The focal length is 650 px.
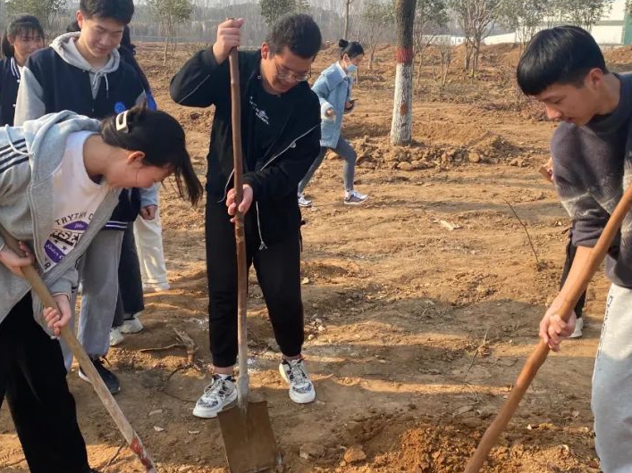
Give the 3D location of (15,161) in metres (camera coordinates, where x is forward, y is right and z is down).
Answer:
(1.92, -0.90, -0.23)

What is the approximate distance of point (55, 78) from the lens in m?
3.00

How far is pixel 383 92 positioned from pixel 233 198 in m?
16.9

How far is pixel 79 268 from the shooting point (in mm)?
3085

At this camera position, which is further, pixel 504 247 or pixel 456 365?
pixel 504 247

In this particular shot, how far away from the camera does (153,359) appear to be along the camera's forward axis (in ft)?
12.8

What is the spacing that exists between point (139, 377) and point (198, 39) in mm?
40552

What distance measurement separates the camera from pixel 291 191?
3.01m

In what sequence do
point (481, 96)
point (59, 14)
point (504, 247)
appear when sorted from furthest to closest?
point (59, 14), point (481, 96), point (504, 247)

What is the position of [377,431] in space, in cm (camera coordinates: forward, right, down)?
(319, 30, 96)

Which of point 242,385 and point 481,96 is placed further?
point 481,96

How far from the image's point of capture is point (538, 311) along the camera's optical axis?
454cm

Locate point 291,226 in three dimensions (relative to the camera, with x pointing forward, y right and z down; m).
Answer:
(3.08, -0.12, -0.05)

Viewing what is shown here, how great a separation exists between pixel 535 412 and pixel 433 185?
548 centimetres

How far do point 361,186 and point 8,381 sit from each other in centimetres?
650

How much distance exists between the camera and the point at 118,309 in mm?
3912

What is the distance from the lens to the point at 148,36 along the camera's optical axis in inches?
1557

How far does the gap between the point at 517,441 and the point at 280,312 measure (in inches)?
50.0

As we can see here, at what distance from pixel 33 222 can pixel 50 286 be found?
317 mm

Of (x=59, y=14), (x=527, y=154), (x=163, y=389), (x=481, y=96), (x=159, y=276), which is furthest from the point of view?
(x=59, y=14)

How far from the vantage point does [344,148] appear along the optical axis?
7.47 meters

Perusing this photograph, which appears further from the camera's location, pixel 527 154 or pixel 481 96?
pixel 481 96

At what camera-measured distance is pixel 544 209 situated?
736 centimetres
